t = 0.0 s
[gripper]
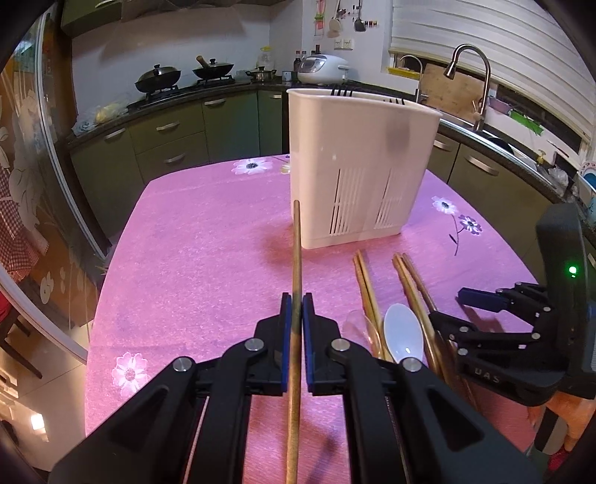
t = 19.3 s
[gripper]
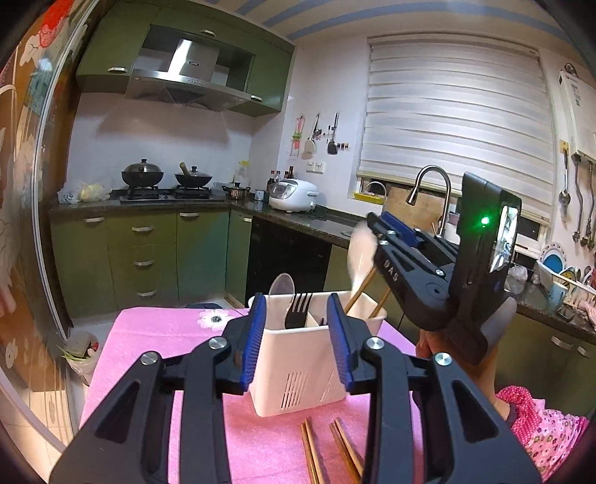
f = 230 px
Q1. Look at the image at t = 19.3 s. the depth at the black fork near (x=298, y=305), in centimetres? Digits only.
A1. 25.3

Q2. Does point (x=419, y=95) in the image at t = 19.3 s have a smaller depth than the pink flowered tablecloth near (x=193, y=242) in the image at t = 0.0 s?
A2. no

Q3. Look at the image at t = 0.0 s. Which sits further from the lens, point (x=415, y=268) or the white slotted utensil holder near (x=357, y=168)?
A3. point (x=415, y=268)

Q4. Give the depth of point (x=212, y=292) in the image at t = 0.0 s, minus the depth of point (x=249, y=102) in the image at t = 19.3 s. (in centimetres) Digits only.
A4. -140.2

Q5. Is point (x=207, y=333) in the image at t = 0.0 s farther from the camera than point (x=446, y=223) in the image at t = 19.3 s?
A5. no

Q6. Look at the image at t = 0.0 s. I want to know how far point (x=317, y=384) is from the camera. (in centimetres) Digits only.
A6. 6.6

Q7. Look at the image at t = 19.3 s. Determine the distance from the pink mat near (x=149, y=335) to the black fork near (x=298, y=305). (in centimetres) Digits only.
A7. 28.7

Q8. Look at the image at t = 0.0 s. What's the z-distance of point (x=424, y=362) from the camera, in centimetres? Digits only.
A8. 15.3

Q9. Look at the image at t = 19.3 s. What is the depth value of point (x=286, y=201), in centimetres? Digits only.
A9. 140.5

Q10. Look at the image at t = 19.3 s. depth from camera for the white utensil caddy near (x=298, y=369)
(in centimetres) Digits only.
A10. 20.8

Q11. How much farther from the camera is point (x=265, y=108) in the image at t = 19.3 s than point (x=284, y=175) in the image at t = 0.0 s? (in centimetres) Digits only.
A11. 137.4

